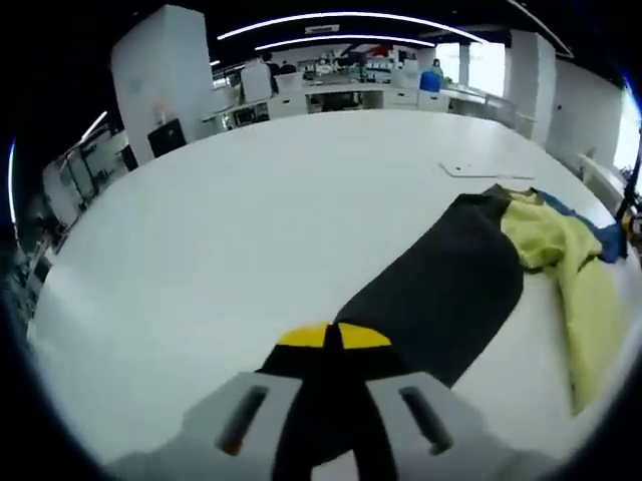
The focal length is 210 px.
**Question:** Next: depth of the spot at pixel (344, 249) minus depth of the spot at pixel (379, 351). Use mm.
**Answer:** 146 millimeters

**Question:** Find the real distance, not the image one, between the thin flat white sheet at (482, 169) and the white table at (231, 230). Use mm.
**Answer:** 476 millimeters

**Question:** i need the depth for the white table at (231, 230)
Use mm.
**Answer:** 268 millimeters

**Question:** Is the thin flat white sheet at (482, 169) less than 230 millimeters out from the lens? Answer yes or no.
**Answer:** no

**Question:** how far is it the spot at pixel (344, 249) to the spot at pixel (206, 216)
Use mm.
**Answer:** 235 millimeters

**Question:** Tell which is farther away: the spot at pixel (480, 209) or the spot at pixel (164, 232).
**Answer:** the spot at pixel (164, 232)

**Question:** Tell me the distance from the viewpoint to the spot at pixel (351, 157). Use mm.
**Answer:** 396 millimeters

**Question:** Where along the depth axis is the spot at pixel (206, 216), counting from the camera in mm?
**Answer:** 302 millimeters

